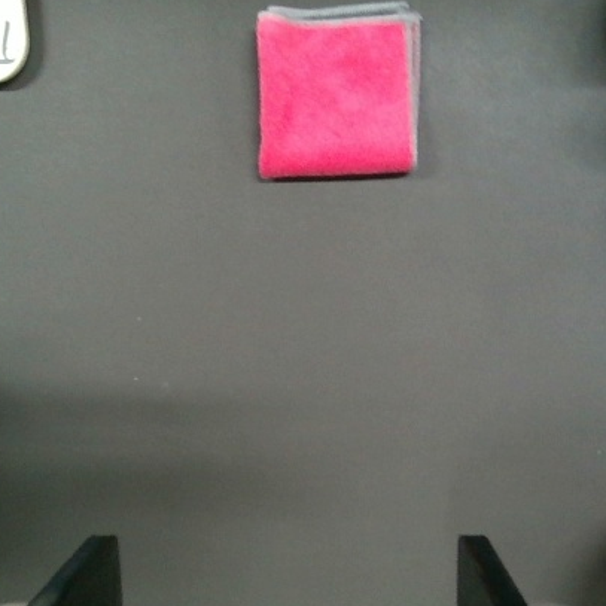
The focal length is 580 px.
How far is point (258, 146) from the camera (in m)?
0.46
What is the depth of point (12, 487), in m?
0.53
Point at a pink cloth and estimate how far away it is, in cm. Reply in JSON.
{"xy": [338, 82], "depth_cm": 43.2}
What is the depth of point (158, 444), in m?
0.51
